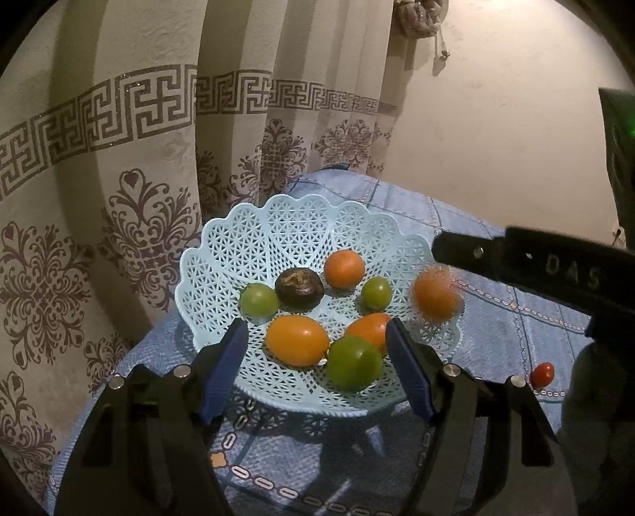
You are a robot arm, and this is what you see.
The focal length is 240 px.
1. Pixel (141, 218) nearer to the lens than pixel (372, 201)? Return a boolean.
true
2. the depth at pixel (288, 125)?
Pixel (288, 125) sits about 35.8 cm away.
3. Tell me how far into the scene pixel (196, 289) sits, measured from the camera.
16.0 cm.
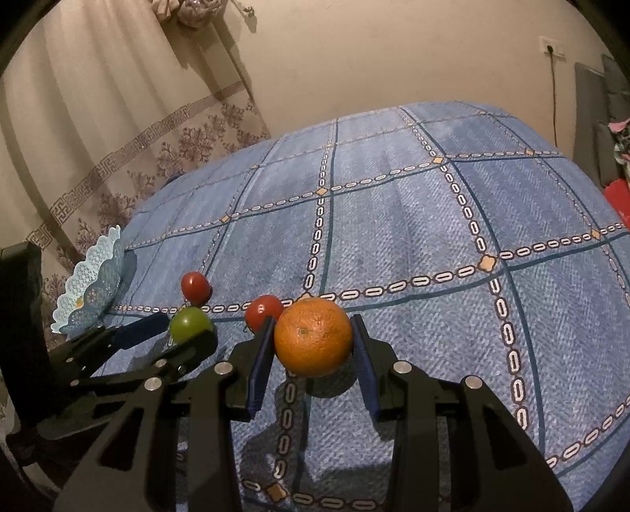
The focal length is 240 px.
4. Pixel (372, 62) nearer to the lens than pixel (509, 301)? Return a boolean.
false
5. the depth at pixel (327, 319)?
Pixel (327, 319) sits about 10.5 cm away.
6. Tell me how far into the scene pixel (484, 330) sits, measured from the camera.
10.5 cm.
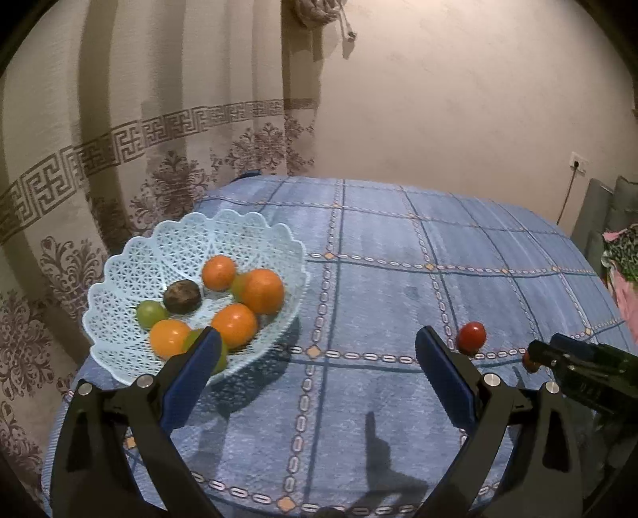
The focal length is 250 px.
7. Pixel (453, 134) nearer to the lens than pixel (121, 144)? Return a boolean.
false
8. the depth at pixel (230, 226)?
Pixel (230, 226) sits about 27.4 cm away.
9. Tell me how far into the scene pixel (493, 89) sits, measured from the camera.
69.4 cm.
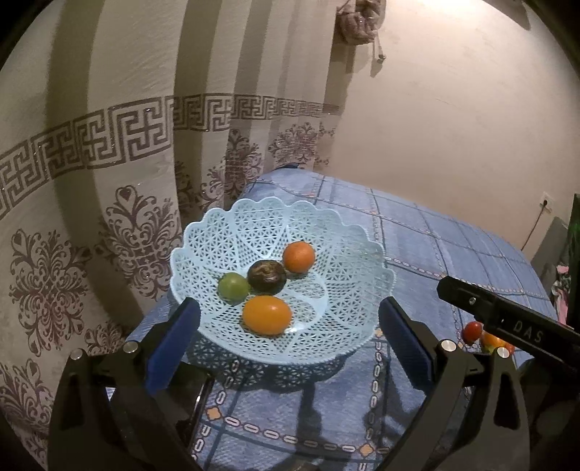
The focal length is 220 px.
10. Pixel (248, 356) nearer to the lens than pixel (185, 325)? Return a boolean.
false
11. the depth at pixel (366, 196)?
Pixel (366, 196) sits about 48.3 cm away.
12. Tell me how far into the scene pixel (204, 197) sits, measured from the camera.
28.6 cm.
